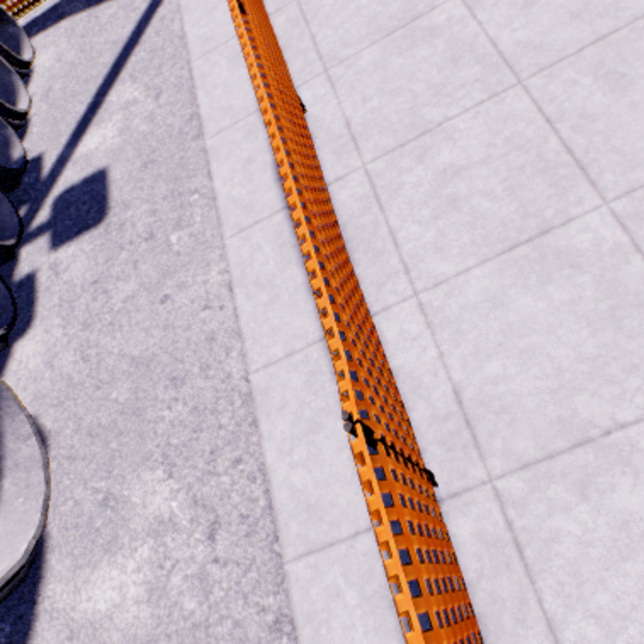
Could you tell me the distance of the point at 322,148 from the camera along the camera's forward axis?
4.42 meters

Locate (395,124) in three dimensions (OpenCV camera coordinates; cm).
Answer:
(58, -149, 417)

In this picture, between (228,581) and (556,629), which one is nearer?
(556,629)

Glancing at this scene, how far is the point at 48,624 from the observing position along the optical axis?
3.77 metres

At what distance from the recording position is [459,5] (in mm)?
4442

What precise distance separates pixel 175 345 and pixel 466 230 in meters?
2.38

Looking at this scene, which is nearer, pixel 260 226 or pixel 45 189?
pixel 260 226

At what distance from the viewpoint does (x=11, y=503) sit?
171 inches

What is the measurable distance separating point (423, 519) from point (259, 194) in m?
3.09

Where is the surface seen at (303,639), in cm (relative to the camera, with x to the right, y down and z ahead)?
(-8, 166, 279)

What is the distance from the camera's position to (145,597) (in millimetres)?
3516

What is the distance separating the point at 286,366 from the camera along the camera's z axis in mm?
3631

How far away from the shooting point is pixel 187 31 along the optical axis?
621 centimetres

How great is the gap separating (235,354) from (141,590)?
1647mm

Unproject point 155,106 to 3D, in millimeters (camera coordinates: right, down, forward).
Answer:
(-1703, -2255, 6106)

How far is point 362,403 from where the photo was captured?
222 centimetres

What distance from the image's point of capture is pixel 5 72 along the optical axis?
24.1ft

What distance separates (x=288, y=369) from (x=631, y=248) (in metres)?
2.20

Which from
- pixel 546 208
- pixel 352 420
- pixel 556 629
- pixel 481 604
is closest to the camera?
pixel 352 420

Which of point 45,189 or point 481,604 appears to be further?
point 45,189

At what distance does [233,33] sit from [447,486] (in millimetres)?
5051

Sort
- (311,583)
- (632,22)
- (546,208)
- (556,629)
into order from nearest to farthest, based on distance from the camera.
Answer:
1. (556,629)
2. (311,583)
3. (546,208)
4. (632,22)

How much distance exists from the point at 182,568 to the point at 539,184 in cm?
331
